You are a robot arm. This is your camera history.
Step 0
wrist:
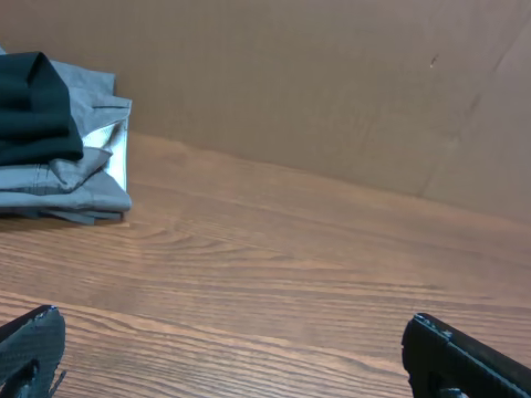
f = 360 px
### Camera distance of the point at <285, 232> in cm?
45.2 centimeters.

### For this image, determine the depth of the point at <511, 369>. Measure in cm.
6.8 centimeters.

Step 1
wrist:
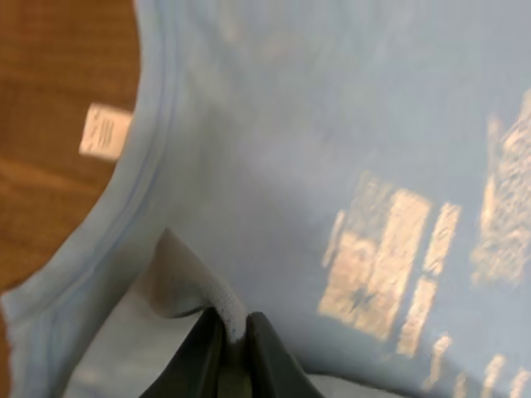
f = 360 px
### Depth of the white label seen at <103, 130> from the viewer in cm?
19.2 centimeters.

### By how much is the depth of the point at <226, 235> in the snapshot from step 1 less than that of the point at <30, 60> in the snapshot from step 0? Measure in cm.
18.6 centimeters.

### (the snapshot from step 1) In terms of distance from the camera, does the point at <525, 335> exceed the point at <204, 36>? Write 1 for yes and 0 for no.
1

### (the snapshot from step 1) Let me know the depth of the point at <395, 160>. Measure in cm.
22.9 centimeters.

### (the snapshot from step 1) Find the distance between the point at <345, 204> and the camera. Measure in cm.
22.2 centimeters.

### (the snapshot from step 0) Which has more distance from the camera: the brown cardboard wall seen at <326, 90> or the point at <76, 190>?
The brown cardboard wall seen at <326, 90>.

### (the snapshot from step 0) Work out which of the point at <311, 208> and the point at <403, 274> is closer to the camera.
The point at <403, 274>.

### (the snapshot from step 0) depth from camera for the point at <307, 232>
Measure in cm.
46.6 centimeters.

